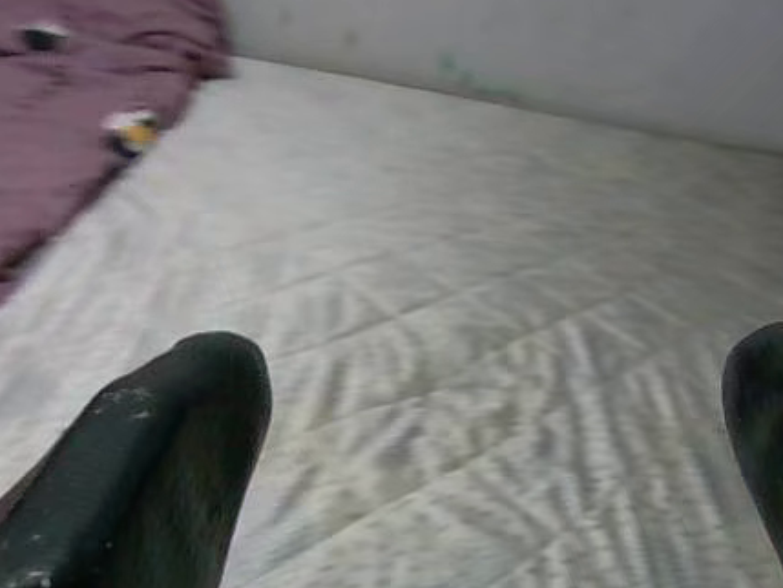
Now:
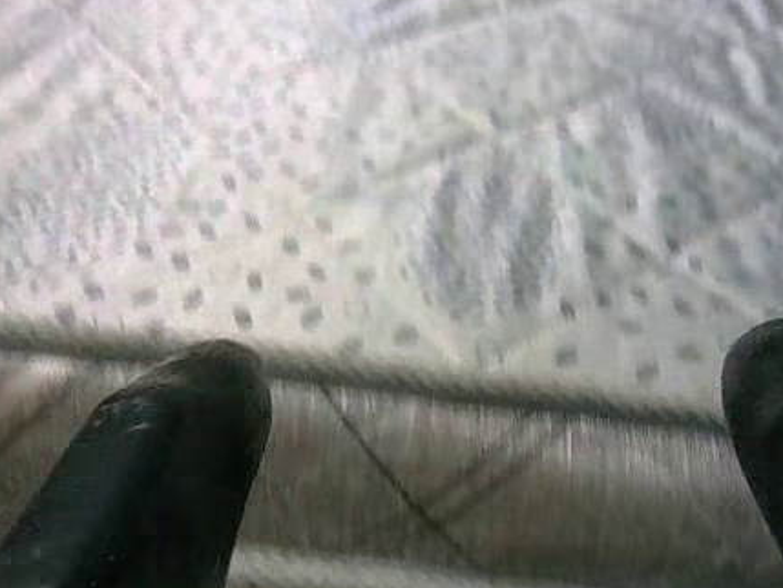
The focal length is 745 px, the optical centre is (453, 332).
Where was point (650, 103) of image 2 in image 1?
out of view
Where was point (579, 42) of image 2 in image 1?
[431, 552]
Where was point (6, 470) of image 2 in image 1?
out of view
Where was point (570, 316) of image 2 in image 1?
out of view
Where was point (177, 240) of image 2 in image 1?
out of view
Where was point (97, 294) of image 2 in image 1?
out of view
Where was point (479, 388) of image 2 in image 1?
out of view
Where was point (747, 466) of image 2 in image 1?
on the gripper
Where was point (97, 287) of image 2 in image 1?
out of view
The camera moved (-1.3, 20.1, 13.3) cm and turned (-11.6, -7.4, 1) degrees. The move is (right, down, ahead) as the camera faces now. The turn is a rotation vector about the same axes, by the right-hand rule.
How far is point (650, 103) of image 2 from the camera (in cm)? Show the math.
In image 1: out of view, so can't triangulate
Depth ≈ 35.7 cm
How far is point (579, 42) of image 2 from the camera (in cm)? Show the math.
In image 1: (431, 552)
Lens distortion: small
Without the rotation = (431, 552) rotated by (11.6, 7.4, -1) degrees = (529, 395)
Parallax in y = 395 − 42 = 353 px
Pixels from centre = 395 − 332 = 63 px
Depth = (focal length × move down − pixels from centre × move ahead) / parallax = (745 × 20.1 − 63 × 13.3) / 353 = (14974.5 − 837.9) / 353 = 14136.6 / 353 = 40.0 cm
